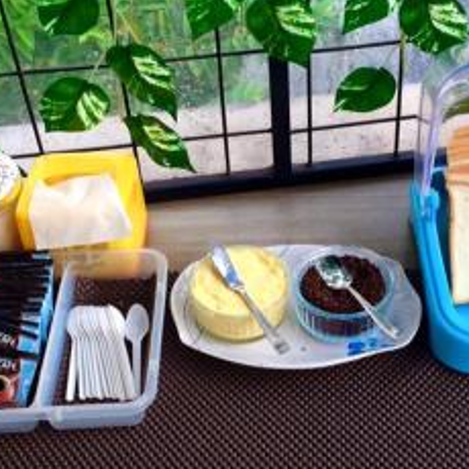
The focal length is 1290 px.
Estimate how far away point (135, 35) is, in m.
1.343
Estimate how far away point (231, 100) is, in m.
1.434
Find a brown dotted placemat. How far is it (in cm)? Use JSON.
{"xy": [357, 457], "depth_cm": 121.2}
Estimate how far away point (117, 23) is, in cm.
132.7
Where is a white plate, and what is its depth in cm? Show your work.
Position in the image: (294, 331)
Edges: (178, 329), (421, 323)
Size in pixels = sqrt((421 - 178)^2 + (329 - 323)^2) = 243 px
Actual size ≈ 24.2 cm
Depth = focal length * actual size / size in pixels = 1290 * 24.2 / 243 = 128.5 cm
